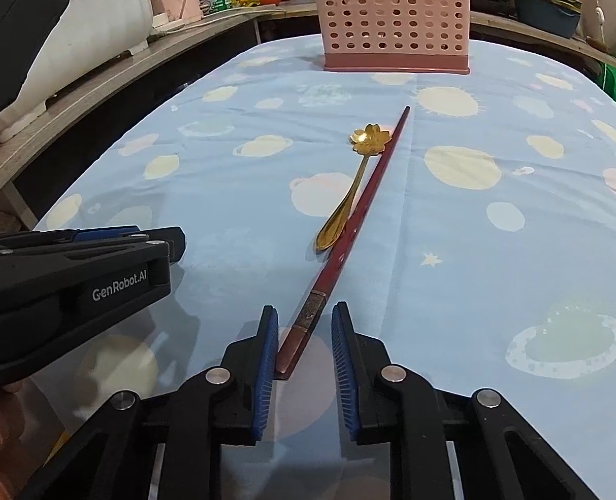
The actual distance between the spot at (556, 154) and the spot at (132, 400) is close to 12 in.
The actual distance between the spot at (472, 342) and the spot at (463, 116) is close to 8 in.
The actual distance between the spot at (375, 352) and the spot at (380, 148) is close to 6 in.
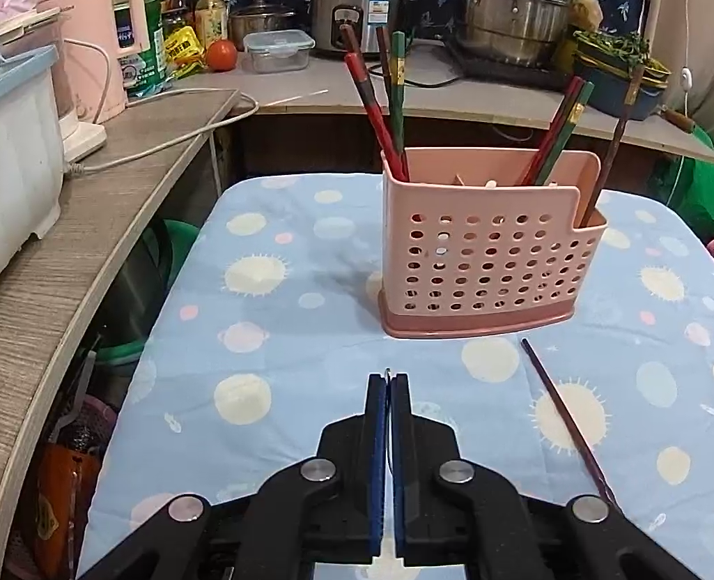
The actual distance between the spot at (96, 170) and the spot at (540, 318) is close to 21 in.
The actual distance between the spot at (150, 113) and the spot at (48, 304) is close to 17 in.
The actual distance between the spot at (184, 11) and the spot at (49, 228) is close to 30 in.
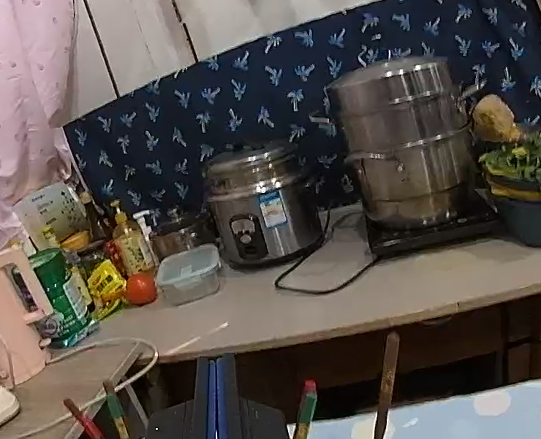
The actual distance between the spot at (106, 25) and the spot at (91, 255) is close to 30 in.
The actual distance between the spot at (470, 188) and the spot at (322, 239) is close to 15 in.
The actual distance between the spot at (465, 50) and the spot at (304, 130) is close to 20 in.
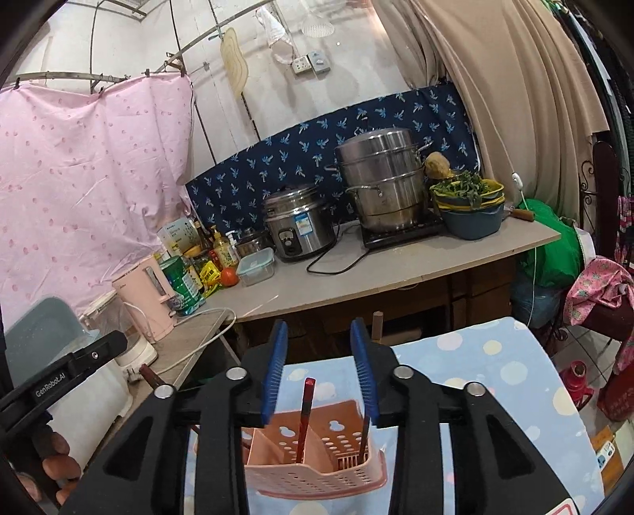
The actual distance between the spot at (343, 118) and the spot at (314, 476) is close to 45 in.
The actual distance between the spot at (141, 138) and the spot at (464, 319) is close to 61 in.
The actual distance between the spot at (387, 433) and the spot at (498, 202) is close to 26 in.
